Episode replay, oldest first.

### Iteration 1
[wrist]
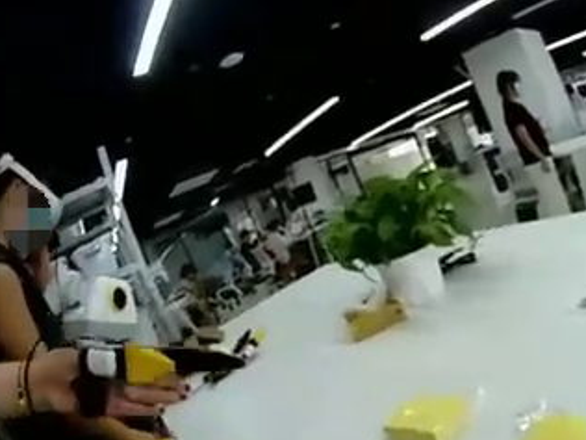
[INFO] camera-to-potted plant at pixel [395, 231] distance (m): 0.82

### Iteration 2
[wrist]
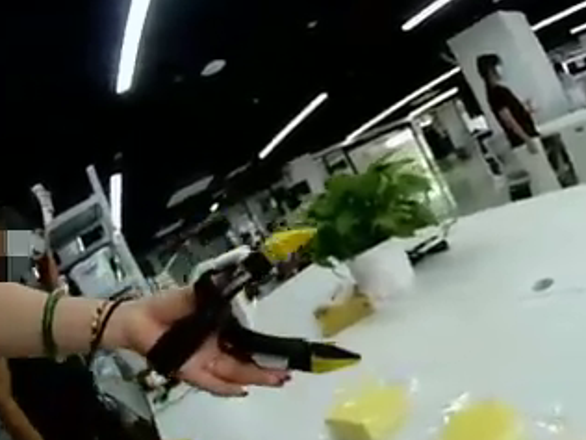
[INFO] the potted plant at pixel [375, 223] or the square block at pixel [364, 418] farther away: potted plant
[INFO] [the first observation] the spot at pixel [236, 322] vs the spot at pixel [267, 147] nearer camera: spot at pixel [236, 322]
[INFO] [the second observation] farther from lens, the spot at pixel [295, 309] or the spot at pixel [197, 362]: spot at pixel [295, 309]
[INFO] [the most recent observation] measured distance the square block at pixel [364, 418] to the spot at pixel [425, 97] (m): 6.14
